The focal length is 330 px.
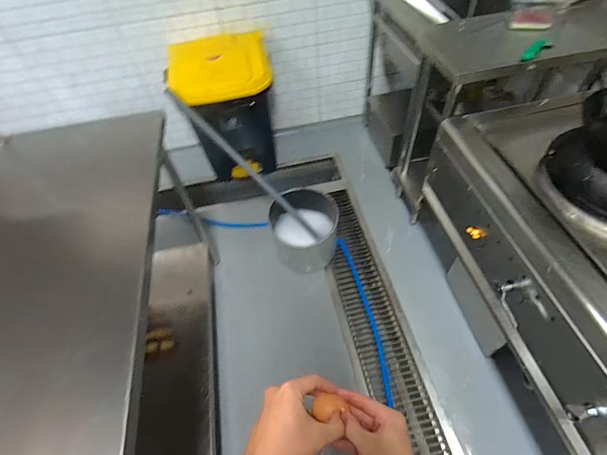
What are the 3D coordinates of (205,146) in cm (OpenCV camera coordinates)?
(-59.0, -48.7, 195.6)

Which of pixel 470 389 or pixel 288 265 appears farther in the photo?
pixel 288 265

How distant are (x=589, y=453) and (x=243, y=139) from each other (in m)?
1.786

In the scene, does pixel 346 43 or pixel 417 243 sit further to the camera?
pixel 346 43

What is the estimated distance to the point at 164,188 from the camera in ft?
4.261

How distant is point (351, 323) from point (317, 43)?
5.356 ft

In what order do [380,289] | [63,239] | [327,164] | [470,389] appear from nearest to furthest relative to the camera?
[63,239]
[470,389]
[380,289]
[327,164]

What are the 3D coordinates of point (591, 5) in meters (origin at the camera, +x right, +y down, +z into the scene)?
(1.272, -0.980, 1.438)

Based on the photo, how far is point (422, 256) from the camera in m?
1.670

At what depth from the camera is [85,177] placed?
3.935 feet

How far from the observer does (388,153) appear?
210.5cm

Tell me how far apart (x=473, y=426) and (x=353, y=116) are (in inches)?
75.79

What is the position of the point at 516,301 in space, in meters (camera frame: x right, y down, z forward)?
(0.608, 0.211, 0.929)

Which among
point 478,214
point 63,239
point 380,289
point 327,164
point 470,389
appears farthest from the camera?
point 327,164

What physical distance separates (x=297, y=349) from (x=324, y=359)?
14.8 cm

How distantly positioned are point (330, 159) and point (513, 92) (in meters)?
1.172

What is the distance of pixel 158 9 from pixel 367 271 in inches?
70.76

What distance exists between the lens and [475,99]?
218.9cm

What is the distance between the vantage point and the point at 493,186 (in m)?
0.944

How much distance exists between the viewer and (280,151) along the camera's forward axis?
2.396 m

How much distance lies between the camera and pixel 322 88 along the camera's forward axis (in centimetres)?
216.9

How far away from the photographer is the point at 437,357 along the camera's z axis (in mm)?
1496

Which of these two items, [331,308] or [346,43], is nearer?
[331,308]
